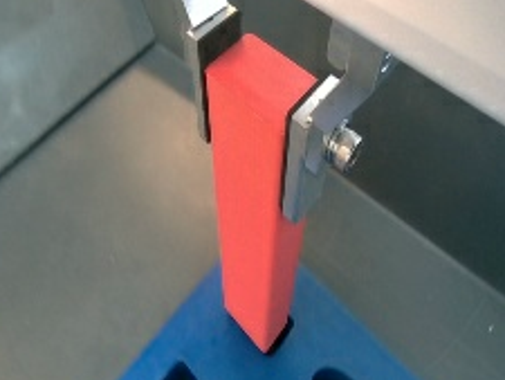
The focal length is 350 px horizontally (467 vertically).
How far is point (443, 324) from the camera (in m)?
0.29
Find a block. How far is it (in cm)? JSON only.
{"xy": [252, 88], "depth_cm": 12.1}
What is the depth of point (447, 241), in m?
0.32
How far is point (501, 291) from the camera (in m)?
0.30
